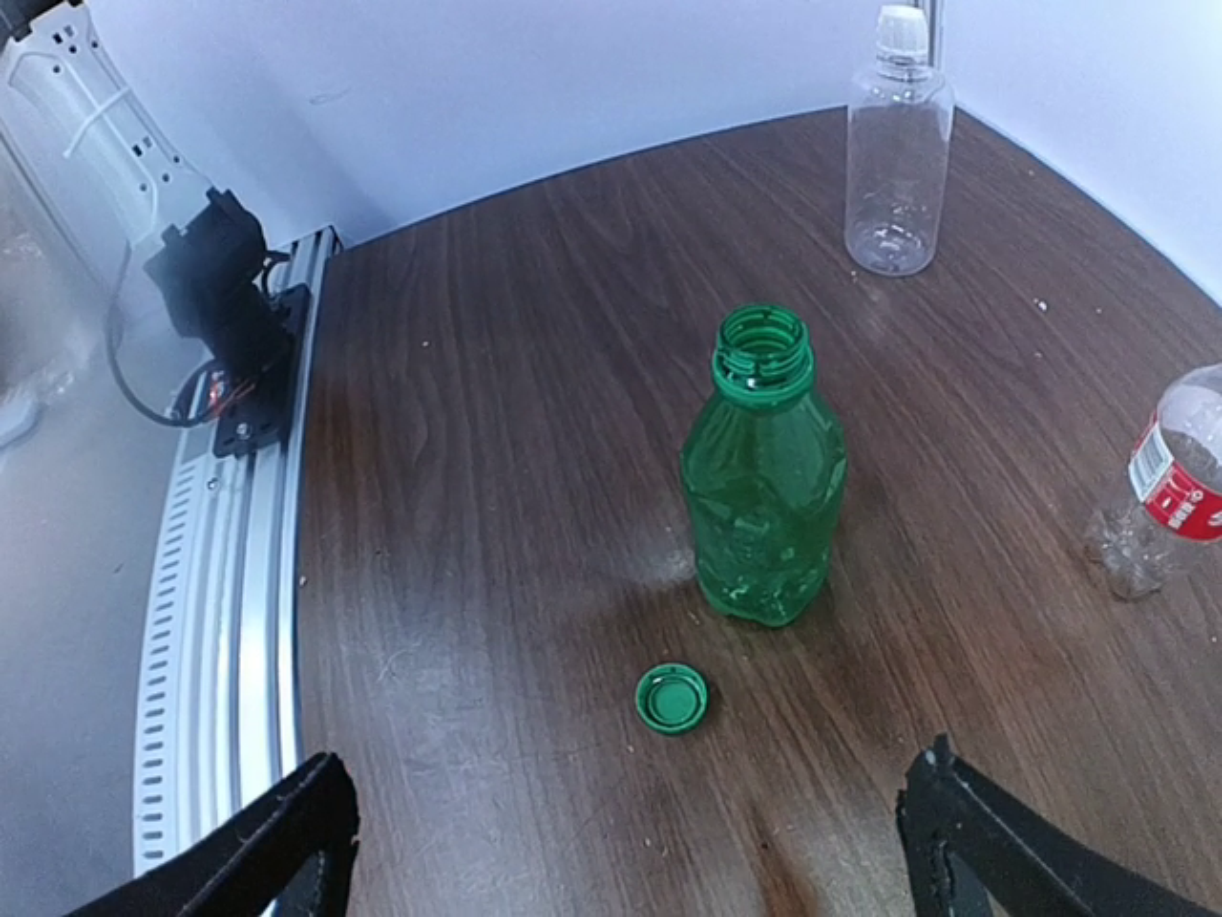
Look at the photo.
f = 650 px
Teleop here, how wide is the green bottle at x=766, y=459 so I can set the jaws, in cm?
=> 5.7
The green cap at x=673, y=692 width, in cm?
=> 3.1
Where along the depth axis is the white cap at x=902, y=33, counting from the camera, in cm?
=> 30.0
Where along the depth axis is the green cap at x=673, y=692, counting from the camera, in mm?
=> 274
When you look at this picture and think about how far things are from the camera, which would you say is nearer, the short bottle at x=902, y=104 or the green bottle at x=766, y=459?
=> green bottle
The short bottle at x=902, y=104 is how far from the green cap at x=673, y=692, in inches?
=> 13.7
